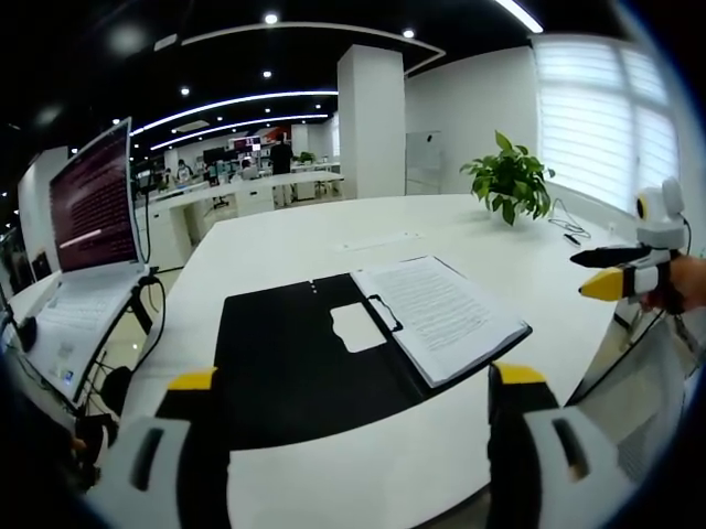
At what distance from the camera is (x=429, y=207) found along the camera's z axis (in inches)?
40.35

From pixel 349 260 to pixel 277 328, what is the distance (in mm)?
262

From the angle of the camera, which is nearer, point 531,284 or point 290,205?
point 531,284

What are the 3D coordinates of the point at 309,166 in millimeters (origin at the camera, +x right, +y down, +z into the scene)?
(-1005, -2099, 4659)

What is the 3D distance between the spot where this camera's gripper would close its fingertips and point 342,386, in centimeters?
16.4

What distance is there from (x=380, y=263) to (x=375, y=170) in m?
2.604

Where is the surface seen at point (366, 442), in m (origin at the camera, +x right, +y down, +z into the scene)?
(0.011, 0.183, 0.185)

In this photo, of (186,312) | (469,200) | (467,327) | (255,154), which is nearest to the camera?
(467,327)

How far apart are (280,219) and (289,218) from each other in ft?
0.121

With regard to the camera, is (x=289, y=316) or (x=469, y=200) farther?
(x=469, y=200)

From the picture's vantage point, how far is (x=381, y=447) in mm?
178

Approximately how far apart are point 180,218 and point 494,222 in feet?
9.467

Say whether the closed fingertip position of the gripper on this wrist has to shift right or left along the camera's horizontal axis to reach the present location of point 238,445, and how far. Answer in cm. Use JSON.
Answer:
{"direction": "left", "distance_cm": 12.9}

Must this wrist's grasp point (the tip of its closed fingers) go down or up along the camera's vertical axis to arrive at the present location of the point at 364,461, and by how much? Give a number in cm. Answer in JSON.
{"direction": "down", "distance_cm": 13.5}

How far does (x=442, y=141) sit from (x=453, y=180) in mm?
637

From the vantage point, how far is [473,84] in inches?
82.07

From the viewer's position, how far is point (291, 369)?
0.897ft

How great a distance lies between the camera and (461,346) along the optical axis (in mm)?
282

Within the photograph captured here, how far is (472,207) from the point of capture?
3.495ft

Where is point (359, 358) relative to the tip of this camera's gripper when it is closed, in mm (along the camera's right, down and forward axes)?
(1, 68, 176)

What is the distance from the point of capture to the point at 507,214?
0.720m

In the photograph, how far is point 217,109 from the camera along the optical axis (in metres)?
4.116

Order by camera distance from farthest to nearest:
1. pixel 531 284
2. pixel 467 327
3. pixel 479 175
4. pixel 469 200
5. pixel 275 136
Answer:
pixel 275 136 → pixel 469 200 → pixel 479 175 → pixel 531 284 → pixel 467 327

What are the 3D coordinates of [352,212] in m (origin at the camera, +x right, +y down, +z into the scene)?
(-0.014, -0.218, 0.966)

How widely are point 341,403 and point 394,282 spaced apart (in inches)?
10.24

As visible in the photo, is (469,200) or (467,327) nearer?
(467,327)

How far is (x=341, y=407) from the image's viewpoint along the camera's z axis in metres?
0.225
